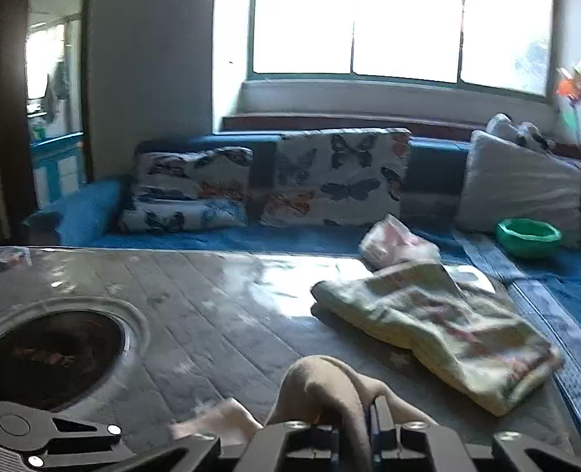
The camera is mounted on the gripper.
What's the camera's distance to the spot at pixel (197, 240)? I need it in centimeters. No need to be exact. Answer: Approximately 172 cm.
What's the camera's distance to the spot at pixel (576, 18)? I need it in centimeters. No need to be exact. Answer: Approximately 202 cm.
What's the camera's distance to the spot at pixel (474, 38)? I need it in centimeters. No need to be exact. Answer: Approximately 249 cm.
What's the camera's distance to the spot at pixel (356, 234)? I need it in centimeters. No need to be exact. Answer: Approximately 174 cm.
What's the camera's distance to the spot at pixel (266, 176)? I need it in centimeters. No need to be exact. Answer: Approximately 204 cm.
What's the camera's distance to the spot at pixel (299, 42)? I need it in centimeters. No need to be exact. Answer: Approximately 270 cm.
